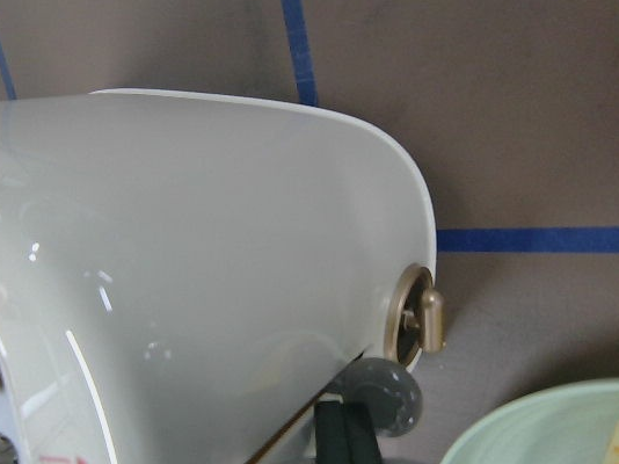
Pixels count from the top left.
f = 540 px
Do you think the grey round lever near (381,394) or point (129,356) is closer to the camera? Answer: Point (129,356).
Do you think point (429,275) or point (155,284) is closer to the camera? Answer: Point (155,284).
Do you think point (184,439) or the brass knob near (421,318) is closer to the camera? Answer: Point (184,439).
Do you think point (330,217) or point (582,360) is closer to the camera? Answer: Point (330,217).
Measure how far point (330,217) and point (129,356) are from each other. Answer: 7.6 centimeters.
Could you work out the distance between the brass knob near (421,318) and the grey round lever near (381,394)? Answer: 4.5 centimeters.
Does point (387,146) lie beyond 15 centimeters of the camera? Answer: Yes.
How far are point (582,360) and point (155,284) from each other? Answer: 17.4 centimeters.
